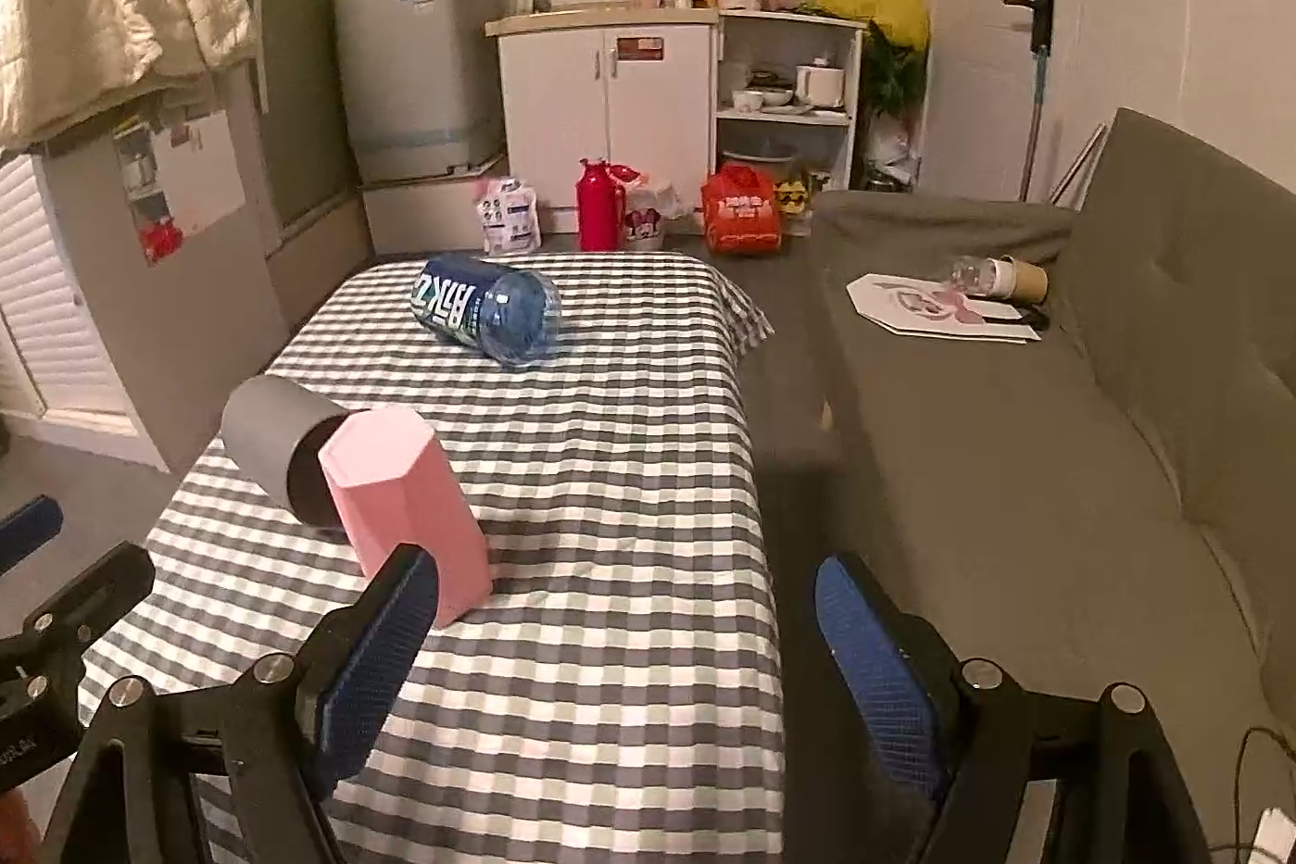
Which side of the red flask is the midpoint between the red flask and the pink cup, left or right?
Left
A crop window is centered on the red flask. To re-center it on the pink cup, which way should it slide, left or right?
Left
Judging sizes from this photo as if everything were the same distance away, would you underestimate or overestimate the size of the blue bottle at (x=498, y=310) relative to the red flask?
Overestimate
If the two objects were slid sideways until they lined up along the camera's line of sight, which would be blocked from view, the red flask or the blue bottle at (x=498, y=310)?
The red flask
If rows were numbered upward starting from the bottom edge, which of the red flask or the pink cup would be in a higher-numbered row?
The red flask
